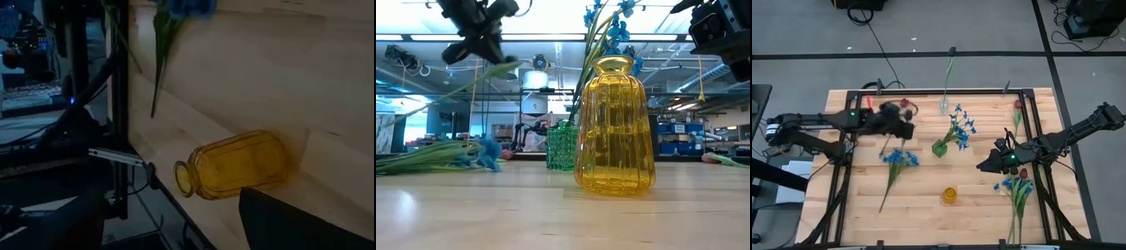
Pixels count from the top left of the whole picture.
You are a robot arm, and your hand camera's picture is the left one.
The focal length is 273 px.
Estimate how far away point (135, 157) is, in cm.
66.9
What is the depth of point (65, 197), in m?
3.084
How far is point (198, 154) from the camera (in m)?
0.260
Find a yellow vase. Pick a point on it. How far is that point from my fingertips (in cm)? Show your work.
Where the fingertips would meet: at (175, 197), depth: about 10.9 cm
Yellow vase: at (234, 165), depth: about 25.8 cm
Ahead = object depth - fingertip depth = 25.8 - 10.9 = 14.9 cm
Right of the fingertips: about 7.0 cm
Down from the fingertips: about -0.5 cm
Straight-line distance = sqrt(ahead^2 + right^2 + down^2) = sqrt(14.9^2 + 7.0^2 + (-0.5)^2) = 16.5 cm
